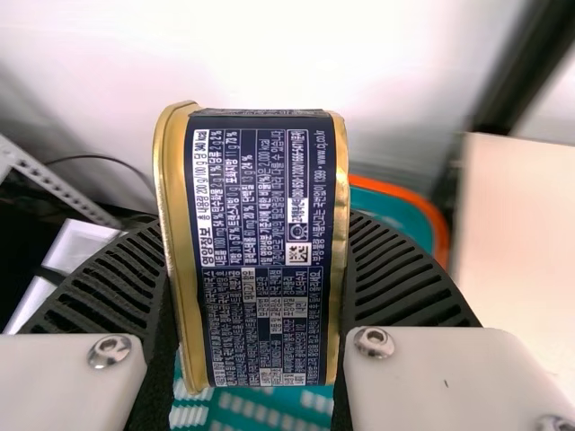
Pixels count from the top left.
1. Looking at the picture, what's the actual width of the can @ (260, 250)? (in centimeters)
5 cm
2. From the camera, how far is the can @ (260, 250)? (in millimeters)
94 mm
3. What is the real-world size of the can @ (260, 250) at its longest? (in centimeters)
8 cm
